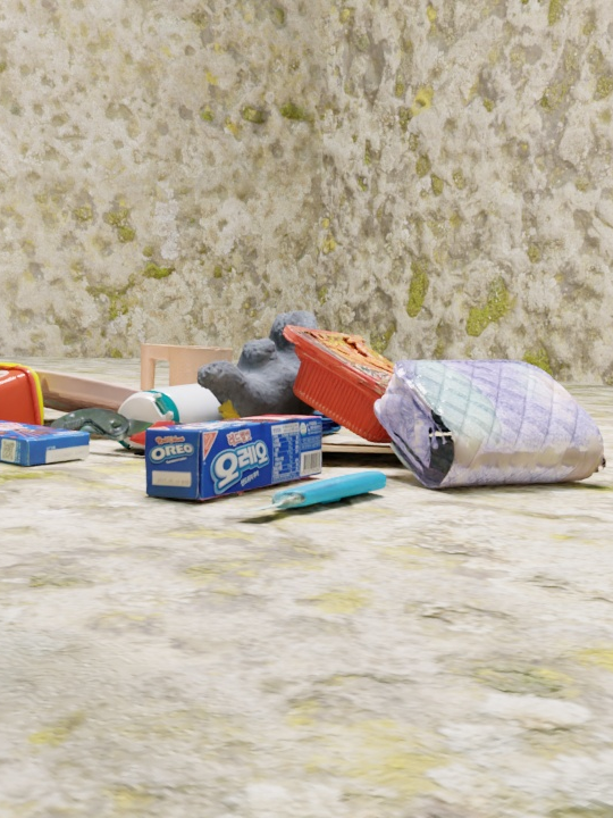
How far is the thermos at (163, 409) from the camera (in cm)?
116.0
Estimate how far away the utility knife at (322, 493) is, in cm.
80.3
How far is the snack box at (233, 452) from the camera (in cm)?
88.0
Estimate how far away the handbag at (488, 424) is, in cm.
97.9
